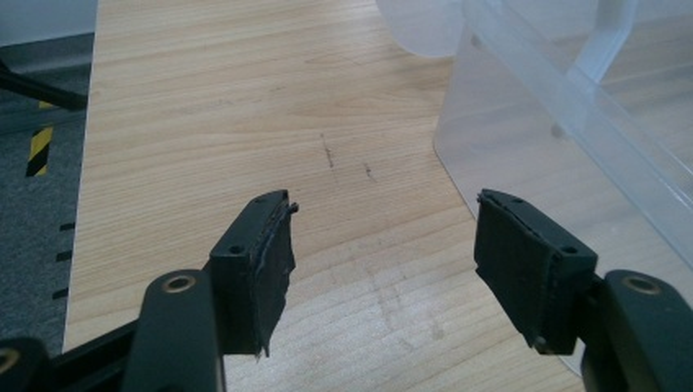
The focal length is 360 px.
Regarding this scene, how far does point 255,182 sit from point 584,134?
0.552 ft

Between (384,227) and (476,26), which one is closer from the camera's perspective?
(476,26)

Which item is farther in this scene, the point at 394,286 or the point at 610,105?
the point at 394,286

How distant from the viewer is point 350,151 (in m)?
0.232

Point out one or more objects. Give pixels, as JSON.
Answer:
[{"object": "clear box wall", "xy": [523, 129]}]

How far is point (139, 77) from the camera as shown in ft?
0.884

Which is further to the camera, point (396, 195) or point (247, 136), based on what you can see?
point (247, 136)

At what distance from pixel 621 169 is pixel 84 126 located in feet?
4.196

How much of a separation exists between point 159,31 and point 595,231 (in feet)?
1.126

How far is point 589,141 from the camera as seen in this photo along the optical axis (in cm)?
11.4

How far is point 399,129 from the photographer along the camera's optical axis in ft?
0.798

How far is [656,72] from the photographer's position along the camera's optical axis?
0.284m

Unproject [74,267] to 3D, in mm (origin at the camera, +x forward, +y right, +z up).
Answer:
(184, -143, -37)

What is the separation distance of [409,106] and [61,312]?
87.1 cm

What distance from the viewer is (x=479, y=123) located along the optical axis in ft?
0.595

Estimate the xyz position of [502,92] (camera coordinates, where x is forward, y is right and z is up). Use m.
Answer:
(0.159, 0.070, 0.047)

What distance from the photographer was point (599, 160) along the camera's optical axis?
0.111m

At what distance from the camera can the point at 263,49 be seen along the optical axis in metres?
0.291
